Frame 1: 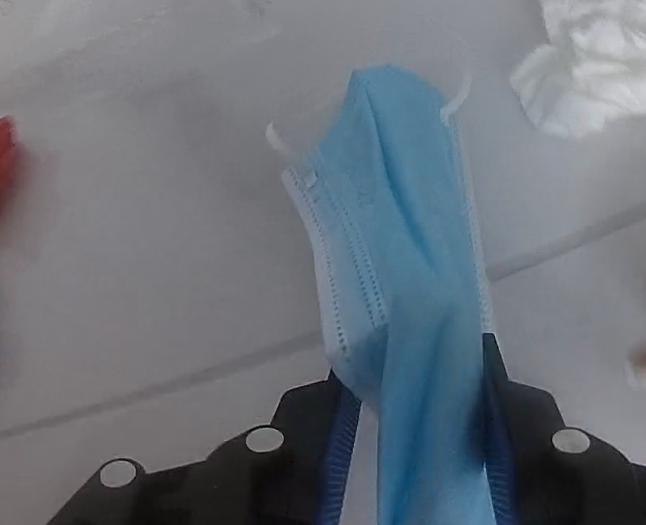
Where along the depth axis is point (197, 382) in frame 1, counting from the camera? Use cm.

Roughly 18.0 cm

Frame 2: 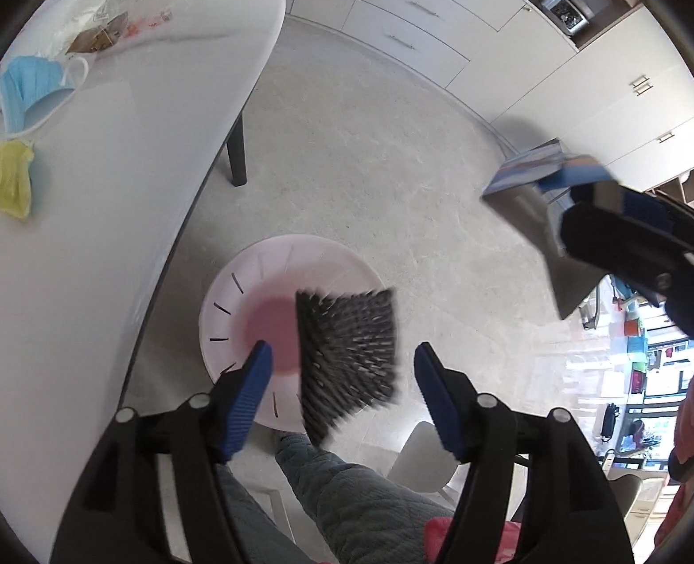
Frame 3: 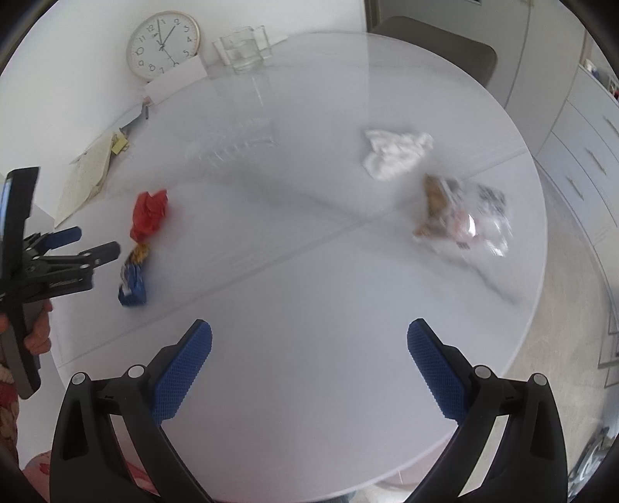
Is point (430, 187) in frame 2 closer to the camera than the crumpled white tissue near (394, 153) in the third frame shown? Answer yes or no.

No

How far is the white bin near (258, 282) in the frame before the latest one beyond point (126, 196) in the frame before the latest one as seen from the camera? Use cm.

Roughly 34.5 cm

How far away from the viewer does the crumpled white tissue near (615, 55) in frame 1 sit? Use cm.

Roughly 13.5 cm

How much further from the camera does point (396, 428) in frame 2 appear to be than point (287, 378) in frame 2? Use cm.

Roughly 42.5 cm

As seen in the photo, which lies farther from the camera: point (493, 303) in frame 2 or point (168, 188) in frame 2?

Point (493, 303) in frame 2

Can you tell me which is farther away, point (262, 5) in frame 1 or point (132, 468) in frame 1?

Point (262, 5) in frame 1

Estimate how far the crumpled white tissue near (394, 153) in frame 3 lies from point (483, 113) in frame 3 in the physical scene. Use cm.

Roughly 27.2 cm

